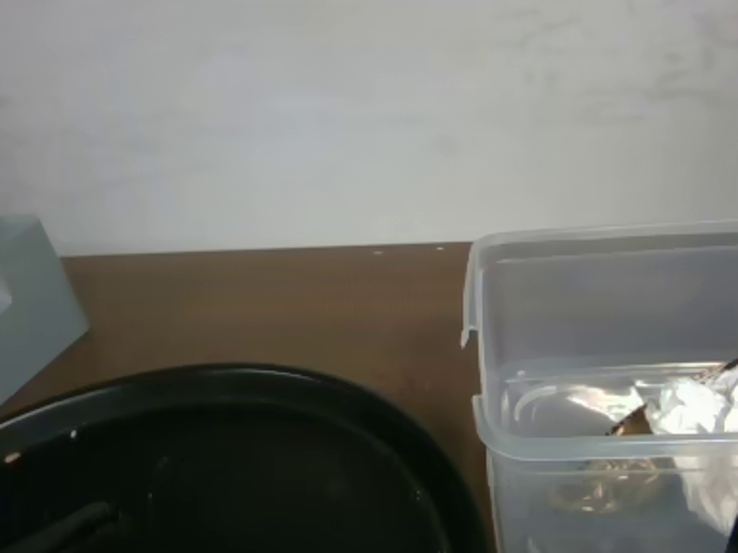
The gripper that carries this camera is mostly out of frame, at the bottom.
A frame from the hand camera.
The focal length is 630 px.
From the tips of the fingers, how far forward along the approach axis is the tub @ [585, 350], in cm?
29.0 centimeters
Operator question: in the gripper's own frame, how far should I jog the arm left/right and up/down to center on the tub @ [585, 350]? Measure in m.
0.104 meters right, 0.123 meters down
